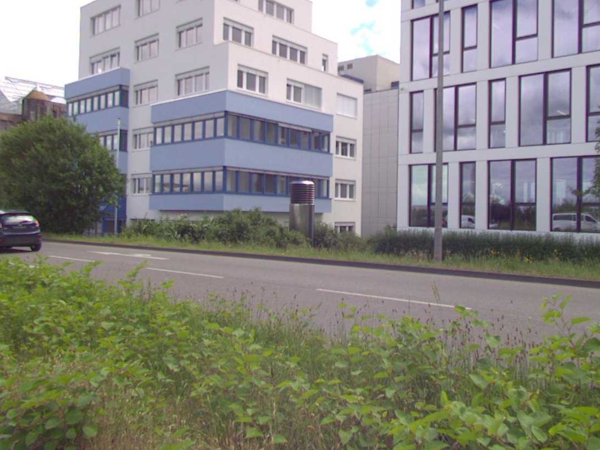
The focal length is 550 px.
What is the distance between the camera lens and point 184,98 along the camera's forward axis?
41320 millimetres

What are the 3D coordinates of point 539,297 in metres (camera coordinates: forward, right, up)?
(8.99, 3.99, -1.17)

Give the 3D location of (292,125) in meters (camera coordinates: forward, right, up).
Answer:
(41.47, -0.58, 7.43)

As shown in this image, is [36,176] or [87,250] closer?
[87,250]

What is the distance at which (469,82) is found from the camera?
79.5 ft

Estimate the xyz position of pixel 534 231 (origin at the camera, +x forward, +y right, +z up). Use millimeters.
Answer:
(22396, 9791, -240)

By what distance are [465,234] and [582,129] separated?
6338 mm

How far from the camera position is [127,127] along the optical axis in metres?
46.5

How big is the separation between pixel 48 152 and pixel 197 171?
1273 centimetres

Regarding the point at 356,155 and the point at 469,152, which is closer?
the point at 469,152

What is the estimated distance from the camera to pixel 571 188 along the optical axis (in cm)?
1728

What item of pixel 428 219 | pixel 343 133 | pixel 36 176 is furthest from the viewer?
pixel 343 133

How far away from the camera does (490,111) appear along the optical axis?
23859 mm

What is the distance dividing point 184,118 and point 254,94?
17.8 feet

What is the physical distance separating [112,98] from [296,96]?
1588cm

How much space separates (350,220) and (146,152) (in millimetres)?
18258

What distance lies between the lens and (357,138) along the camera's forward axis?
49130 millimetres

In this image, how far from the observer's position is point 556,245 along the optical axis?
20.7 metres

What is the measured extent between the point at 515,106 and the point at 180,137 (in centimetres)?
2499

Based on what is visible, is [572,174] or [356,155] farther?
[356,155]

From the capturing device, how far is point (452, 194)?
24.8 metres

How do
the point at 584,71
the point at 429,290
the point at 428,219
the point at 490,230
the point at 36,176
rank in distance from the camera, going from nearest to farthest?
the point at 429,290, the point at 584,71, the point at 490,230, the point at 428,219, the point at 36,176

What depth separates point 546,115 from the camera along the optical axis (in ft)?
72.7
